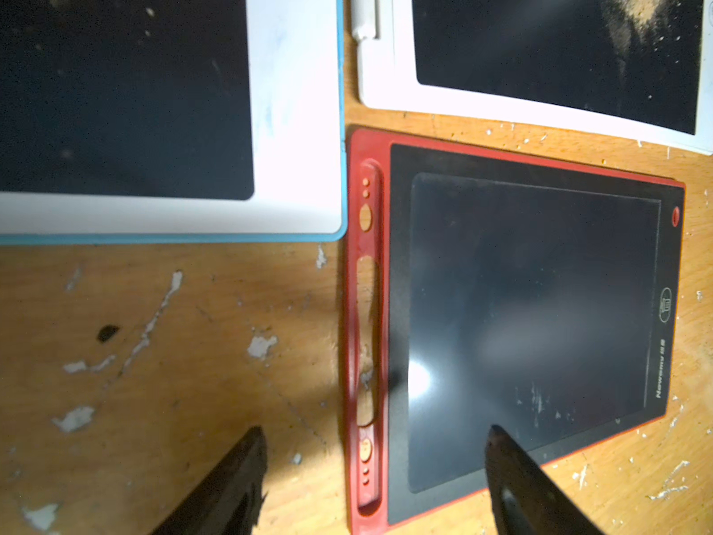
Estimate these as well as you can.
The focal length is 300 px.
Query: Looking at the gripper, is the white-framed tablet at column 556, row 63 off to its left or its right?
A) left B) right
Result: B
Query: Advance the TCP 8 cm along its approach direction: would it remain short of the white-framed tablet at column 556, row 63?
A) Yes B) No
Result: A
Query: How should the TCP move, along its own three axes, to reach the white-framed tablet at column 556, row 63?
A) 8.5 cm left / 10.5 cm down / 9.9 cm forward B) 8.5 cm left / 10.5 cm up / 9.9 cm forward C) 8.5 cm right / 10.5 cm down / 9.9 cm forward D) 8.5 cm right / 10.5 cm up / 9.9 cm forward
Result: D
